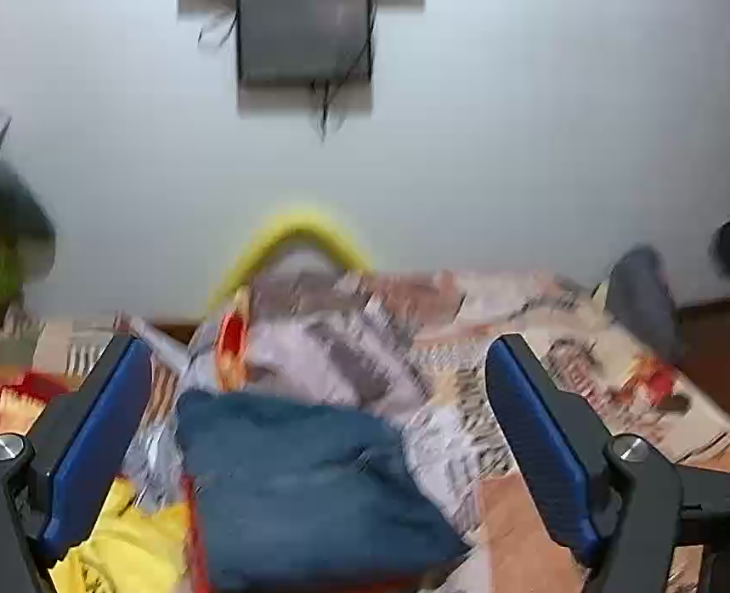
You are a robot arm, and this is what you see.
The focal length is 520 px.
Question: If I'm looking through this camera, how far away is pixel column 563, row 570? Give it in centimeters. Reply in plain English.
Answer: Measured from the camera, pixel column 563, row 570 is 44.2 cm away.

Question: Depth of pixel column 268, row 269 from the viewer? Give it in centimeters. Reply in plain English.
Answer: Measured from the camera, pixel column 268, row 269 is 168.3 cm away.

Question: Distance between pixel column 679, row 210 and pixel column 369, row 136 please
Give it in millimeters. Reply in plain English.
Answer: In the real scene, pixel column 679, row 210 and pixel column 369, row 136 are separated by 1291 mm, point to point.

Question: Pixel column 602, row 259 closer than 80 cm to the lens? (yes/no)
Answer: No

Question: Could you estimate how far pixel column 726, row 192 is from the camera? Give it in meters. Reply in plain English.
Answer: Pixel column 726, row 192 sits 1.801 m from the camera.

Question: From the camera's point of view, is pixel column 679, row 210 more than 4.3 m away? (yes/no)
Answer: No

